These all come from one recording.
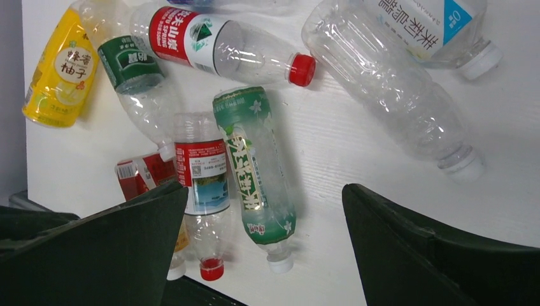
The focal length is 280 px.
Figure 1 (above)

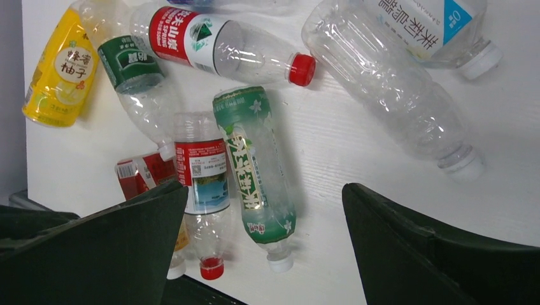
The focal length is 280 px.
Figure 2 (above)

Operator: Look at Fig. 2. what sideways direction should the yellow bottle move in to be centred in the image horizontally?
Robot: right
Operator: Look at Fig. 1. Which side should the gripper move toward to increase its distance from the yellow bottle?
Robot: right
